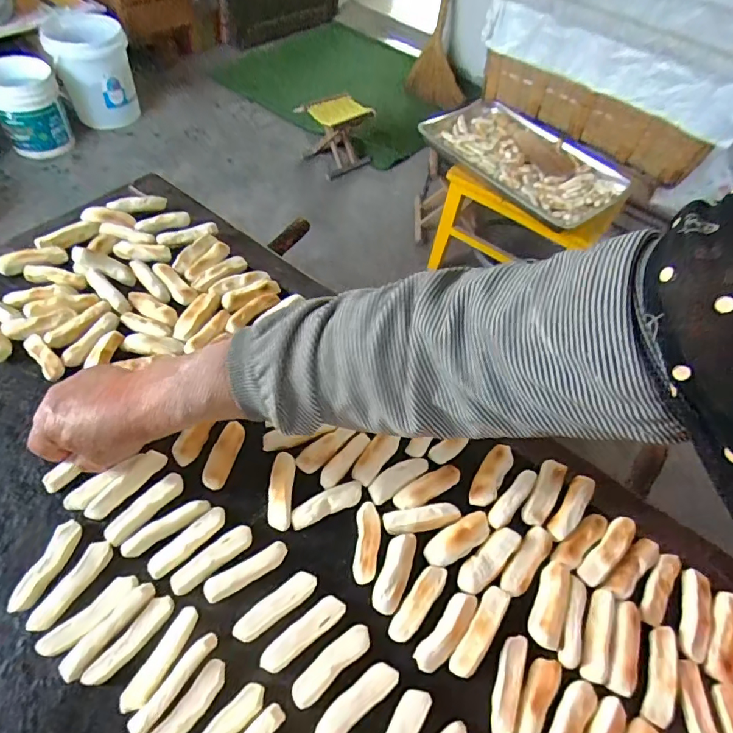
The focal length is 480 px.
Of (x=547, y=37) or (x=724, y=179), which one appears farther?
(x=724, y=179)

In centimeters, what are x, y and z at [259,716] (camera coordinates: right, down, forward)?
(-7.2, 23.7, 32.4)

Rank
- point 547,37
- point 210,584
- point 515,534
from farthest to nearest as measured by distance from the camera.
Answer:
1. point 547,37
2. point 515,534
3. point 210,584

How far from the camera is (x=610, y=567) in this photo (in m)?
0.405

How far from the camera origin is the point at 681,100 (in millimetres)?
1407

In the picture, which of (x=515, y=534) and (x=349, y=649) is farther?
(x=515, y=534)

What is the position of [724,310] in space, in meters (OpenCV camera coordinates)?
(0.128, -0.020, 0.172)

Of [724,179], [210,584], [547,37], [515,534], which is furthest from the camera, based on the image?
[724,179]

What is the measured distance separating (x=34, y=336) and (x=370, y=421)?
14.92 inches

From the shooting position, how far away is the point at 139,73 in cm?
214.0

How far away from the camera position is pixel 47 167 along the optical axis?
6.532 feet

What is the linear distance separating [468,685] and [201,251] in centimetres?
51.8

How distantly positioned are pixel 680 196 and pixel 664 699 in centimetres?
213.4

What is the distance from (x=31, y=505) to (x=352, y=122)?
2.035 meters

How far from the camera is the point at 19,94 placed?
73.11 inches

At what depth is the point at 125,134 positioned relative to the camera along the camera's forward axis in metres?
2.124

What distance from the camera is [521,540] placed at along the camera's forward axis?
0.411m

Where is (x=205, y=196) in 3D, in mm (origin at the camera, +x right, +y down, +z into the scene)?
(-667, -705, 1987)

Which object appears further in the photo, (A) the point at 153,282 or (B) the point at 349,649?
(A) the point at 153,282

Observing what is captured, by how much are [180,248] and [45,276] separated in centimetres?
14.8

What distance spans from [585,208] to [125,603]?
1.498m

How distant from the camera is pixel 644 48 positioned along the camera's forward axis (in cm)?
137.3

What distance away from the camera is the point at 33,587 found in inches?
14.03
